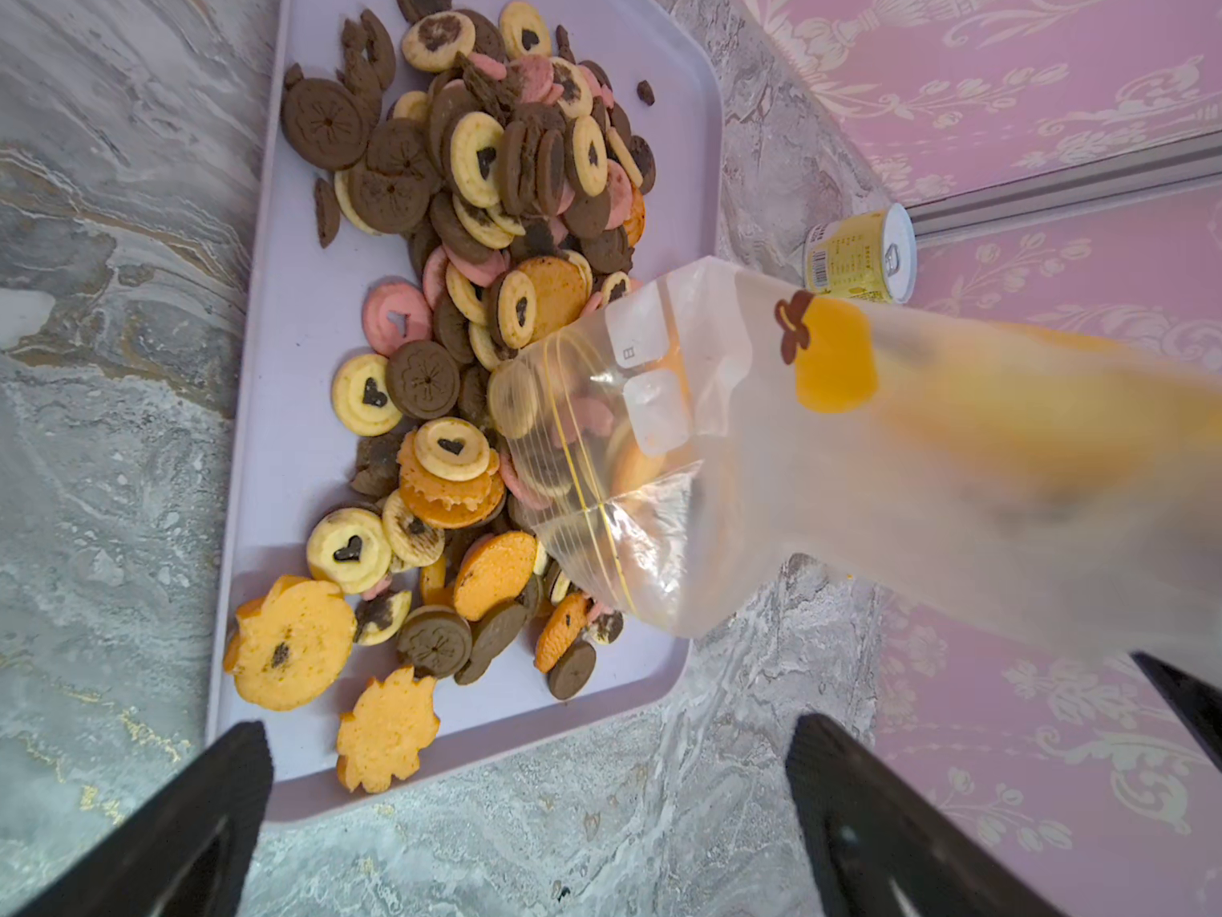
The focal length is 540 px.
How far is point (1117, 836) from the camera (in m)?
0.50
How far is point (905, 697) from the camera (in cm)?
63.3
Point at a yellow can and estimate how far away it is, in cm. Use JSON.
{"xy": [862, 253], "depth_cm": 43.0}
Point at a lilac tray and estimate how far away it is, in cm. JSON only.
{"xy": [503, 714], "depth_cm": 26.4}
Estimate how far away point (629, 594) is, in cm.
19.6
